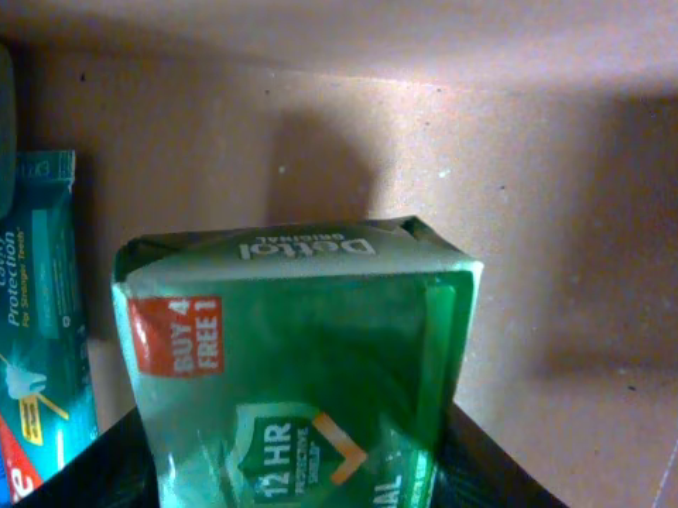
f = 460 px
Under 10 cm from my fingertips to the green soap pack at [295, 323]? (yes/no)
yes

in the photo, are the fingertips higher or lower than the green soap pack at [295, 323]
lower

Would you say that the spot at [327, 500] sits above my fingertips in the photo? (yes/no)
no

